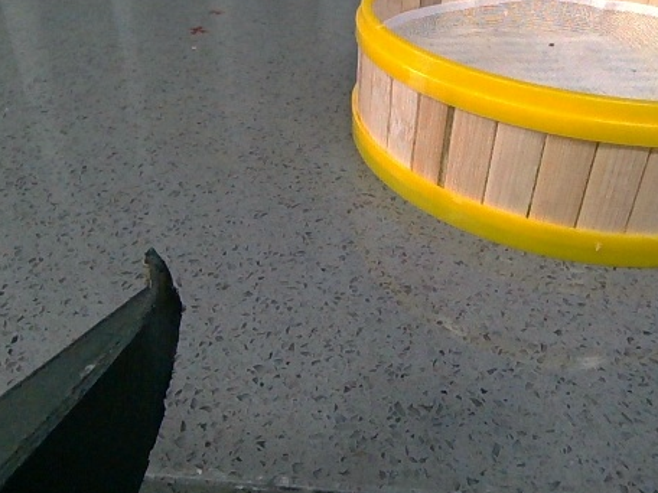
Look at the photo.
### How far forward, along the gripper's axis, is the yellow-rimmed steamer basket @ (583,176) from the tips of the jaws (millimetres)?
approximately 100 millimeters

### pointing line of jaws within 30 millimeters of the yellow-rimmed steamer basket
no

